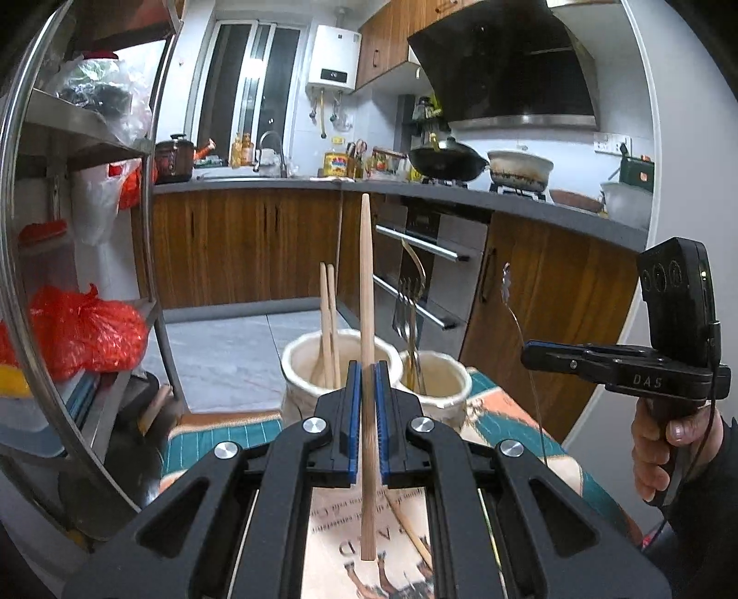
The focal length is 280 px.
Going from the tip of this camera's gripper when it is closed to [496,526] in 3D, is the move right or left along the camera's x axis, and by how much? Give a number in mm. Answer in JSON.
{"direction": "right", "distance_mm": 35}

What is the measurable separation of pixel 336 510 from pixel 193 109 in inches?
92.92

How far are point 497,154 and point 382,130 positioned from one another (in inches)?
49.54

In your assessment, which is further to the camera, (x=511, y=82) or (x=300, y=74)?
(x=300, y=74)

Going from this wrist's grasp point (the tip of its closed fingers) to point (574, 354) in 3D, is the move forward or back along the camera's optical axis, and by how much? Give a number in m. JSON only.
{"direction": "forward", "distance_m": 0.024}

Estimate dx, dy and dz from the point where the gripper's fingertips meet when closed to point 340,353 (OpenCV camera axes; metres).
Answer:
(-0.020, 0.007, 0.097)

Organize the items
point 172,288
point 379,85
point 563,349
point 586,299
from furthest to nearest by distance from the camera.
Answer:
point 379,85
point 172,288
point 586,299
point 563,349

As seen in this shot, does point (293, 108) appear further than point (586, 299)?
Yes

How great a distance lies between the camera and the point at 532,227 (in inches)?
21.65

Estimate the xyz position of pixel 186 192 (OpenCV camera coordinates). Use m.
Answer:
(-0.918, -0.564, 1.171)

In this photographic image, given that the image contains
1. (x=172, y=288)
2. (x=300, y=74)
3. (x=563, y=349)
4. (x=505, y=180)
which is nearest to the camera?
(x=563, y=349)

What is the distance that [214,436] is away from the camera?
243 millimetres

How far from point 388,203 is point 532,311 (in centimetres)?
75.5

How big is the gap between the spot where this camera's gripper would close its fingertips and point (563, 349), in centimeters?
14.1

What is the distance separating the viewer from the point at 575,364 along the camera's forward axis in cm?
14.6

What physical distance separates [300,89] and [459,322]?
2004mm

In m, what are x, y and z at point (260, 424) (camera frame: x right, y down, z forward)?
(-0.115, 0.134, 0.275)

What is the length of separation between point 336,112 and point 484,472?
2.276 metres

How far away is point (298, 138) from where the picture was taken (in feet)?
5.887

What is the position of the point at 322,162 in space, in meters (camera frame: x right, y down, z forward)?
(-0.319, -1.034, 1.909)

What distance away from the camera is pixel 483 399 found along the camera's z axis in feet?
1.149

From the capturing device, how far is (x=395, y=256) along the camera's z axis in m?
1.102

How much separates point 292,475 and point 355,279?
143.9cm

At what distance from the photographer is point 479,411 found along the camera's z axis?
33.1cm

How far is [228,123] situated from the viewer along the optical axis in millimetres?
1622

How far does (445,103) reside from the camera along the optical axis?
48.61 inches

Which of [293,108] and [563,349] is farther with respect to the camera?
[293,108]
